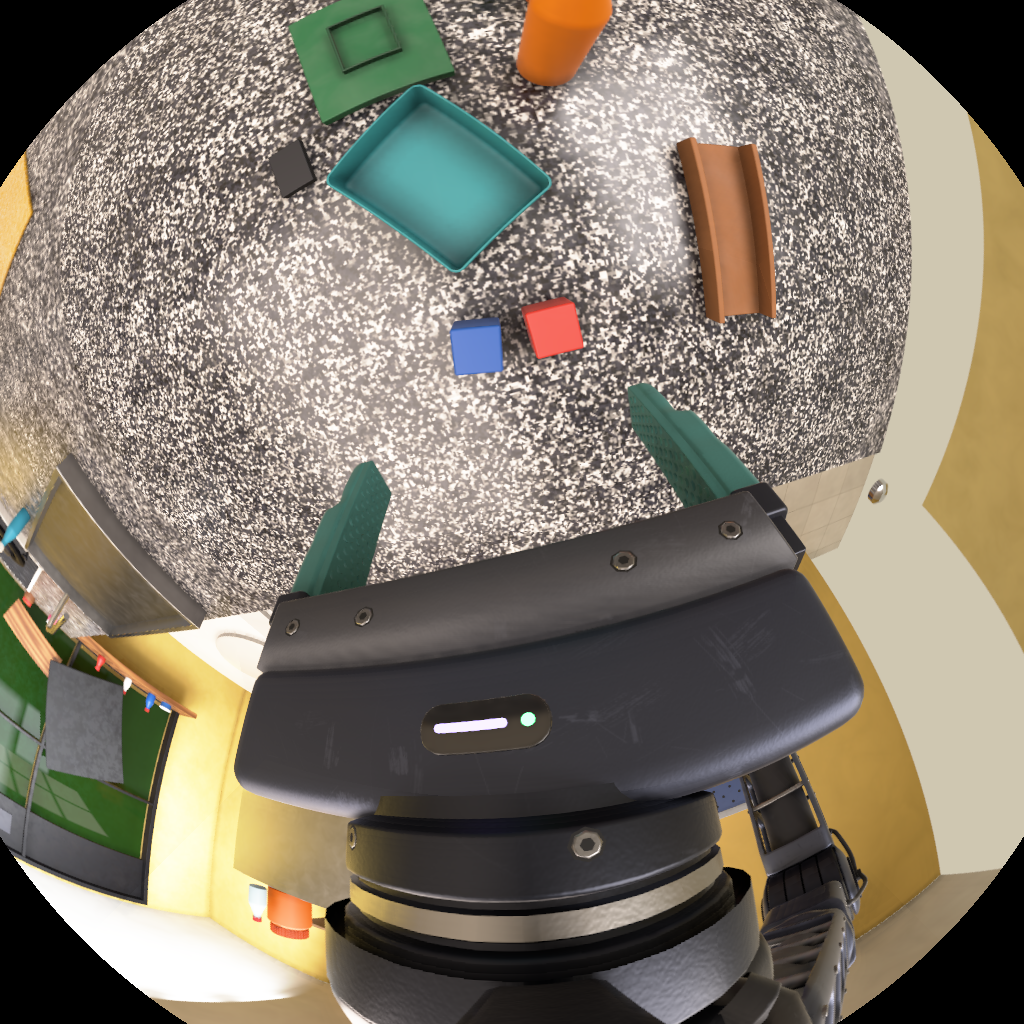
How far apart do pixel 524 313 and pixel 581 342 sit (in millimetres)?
64

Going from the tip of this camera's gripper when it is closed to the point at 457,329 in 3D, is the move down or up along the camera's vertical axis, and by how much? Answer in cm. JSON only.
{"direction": "up", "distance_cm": 14.6}

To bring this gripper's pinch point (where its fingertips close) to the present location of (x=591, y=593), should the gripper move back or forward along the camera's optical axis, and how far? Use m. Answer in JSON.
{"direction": "back", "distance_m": 0.093}

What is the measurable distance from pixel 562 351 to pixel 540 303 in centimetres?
6.1

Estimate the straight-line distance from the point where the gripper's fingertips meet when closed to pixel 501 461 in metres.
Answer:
0.33

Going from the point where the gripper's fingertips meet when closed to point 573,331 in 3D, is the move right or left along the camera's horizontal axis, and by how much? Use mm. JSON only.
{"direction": "right", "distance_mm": 65}

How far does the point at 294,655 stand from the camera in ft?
0.21

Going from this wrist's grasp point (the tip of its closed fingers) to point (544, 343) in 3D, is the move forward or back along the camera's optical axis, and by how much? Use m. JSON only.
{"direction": "forward", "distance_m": 0.184}

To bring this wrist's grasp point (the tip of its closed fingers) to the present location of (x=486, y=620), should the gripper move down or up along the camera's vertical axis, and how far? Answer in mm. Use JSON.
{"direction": "down", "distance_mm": 48}

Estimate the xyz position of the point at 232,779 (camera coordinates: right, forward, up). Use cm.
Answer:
(-240.7, 187.3, -230.4)

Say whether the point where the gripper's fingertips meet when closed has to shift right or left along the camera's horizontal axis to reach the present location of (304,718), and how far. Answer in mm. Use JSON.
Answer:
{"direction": "left", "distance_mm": 32}

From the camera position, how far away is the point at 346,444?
1.457ft

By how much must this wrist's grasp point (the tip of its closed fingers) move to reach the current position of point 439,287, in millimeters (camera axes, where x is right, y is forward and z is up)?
(-72, 181, 207)

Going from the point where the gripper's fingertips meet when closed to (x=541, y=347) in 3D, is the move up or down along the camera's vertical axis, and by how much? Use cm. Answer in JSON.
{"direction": "up", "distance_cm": 13.3}

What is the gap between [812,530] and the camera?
2030 millimetres

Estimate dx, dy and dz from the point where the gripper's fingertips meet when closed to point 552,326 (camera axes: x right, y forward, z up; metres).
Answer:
(0.044, 0.173, 0.150)

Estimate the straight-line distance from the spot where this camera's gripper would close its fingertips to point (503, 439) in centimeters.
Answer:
31.5

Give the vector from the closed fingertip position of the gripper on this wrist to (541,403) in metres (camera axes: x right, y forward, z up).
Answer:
(0.041, 0.280, 0.102)

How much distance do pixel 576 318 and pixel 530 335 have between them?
1.92 inches

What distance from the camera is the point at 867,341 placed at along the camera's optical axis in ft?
1.14
